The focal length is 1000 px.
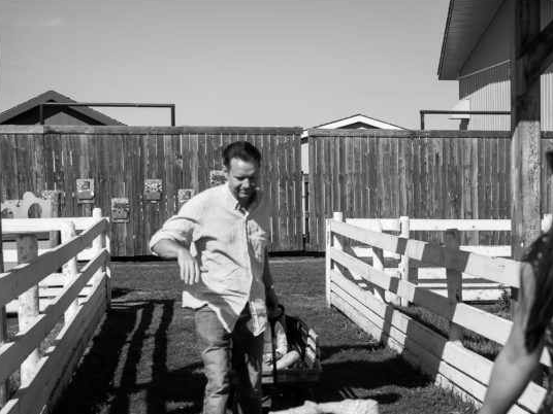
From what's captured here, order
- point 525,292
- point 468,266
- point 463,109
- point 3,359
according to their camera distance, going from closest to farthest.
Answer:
point 525,292, point 3,359, point 468,266, point 463,109

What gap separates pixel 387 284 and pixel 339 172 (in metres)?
13.4

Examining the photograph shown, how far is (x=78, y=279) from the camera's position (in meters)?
10.00

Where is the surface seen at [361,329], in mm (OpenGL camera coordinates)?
(1014, -1458, -11874)

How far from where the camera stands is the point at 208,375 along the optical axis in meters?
6.08

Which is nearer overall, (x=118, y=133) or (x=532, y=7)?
(x=532, y=7)

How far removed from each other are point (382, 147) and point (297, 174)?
2118mm

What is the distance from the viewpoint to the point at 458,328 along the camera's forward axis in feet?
26.0

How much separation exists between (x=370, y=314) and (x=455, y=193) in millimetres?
12985

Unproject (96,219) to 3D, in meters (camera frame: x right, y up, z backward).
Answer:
(-2.42, -0.19, -14.05)

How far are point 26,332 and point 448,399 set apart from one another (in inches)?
126

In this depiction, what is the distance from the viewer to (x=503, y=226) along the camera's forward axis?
13.8 metres

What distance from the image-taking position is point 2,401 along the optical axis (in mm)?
7146

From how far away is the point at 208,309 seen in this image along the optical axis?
6.20 metres

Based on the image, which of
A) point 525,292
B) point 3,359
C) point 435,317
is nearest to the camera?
point 525,292

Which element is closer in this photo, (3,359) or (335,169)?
(3,359)

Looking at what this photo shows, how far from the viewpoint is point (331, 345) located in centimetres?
1076

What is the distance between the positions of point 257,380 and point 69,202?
1751 cm

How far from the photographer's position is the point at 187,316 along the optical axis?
1322cm

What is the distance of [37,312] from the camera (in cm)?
808

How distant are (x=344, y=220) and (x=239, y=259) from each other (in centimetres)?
849

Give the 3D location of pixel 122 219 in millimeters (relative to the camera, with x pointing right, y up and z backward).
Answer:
(-3455, -310, -23341)

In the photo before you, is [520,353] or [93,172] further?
[93,172]
